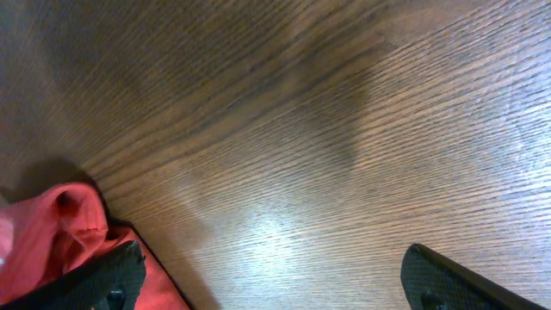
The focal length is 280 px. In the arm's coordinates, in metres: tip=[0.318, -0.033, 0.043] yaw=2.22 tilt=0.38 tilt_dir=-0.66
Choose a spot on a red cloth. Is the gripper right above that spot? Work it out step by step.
Red cloth: at (52, 224)
Going straight down, the gripper lands at: (313, 172)
Error right in the picture ~ -0.181 m
Error up in the picture ~ -0.068 m
Picture right, in the arm's axes = (cos(yaw), sin(yaw)) = (cos(2.22), sin(2.22)) = (-0.605, 0.797)
Picture up, in the arm's axes = (-sin(yaw), cos(yaw)) = (-0.797, -0.605)
Move = error right * picture right + error up * picture up = -0.181 * (-0.605, 0.797) + (-0.068) * (-0.797, -0.605) = (0.164, -0.103) m
New position = tip + move = (0.318, -0.033) + (0.164, -0.103) = (0.482, -0.136) m
Length of the move = sqrt(0.164**2 + (-0.103)**2) = 0.194 m
Lined up (within 0.02 m)? 0.194 >= 0.02, so no
